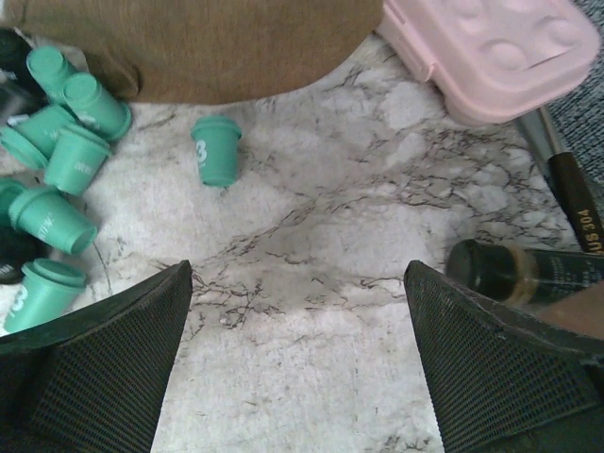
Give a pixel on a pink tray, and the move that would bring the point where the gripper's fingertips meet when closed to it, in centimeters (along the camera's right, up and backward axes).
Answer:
(491, 47), offset (13.1, 13.9, -9.7)

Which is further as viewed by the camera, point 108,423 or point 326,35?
point 326,35

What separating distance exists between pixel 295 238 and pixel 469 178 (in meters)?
0.14

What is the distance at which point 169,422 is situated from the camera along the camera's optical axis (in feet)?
0.74

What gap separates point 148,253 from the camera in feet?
0.84

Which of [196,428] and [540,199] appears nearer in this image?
[196,428]

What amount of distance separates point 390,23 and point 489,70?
3.42 inches

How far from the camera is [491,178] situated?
0.928ft

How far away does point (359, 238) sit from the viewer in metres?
0.27

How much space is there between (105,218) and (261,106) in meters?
0.14

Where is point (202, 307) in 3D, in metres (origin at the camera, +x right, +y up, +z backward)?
(-0.068, -0.052, -0.246)

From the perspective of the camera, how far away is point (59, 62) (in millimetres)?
254

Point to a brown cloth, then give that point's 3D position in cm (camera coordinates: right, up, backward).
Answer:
[208, 39], at (-6.1, 12.0, -23.4)

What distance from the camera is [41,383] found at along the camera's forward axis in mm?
64

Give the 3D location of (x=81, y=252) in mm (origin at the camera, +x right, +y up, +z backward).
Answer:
(-154, -16, -255)

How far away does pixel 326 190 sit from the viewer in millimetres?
275

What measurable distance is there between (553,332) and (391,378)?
0.566 feet

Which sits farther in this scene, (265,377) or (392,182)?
(392,182)

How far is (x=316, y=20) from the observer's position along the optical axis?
0.798 ft
